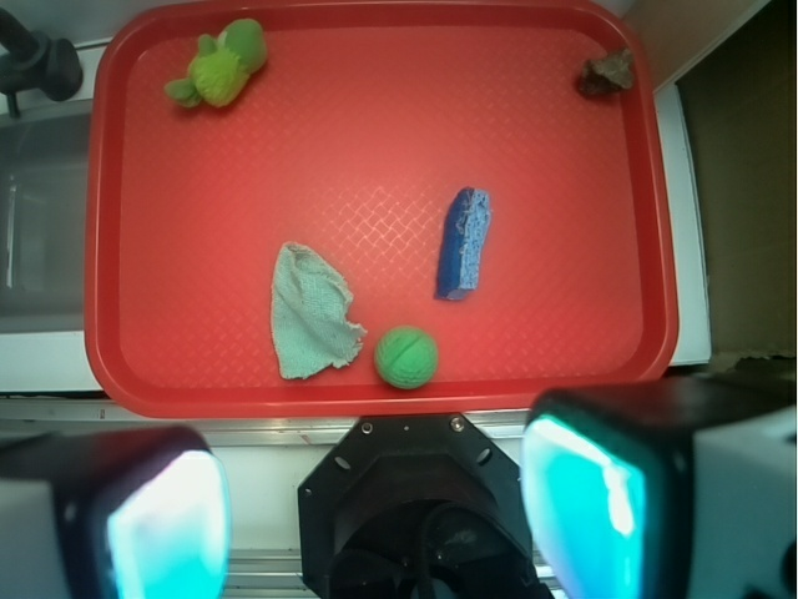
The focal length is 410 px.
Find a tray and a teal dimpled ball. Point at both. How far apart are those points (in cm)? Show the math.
Tray: at (374, 75), depth: about 29.6 cm
Teal dimpled ball: at (405, 358), depth: about 25.2 cm
Difference in the image plane: about 20.2 cm
Depth difference = 29.6 - 25.2 = 4.4 cm
Total distance = sqrt(difference in the image plane^2 + depth difference^2) = sqrt(20.2^2 + 4.4^2) = 20.7 cm
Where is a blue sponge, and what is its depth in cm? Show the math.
Location: (463, 242)
Edges: (452, 299), (474, 188)
Size in the image = sqrt((474 - 452)^2 + (299 - 188)^2) = 113 px
Physical size: about 7.3 cm
Distance = focal length * physical size / size in the image = 410 * 7.3 / 113 = 26.5 cm
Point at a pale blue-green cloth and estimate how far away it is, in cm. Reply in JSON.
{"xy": [311, 311], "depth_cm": 23.5}
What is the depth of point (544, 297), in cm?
28.8
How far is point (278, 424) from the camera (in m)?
0.277
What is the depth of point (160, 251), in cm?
28.4
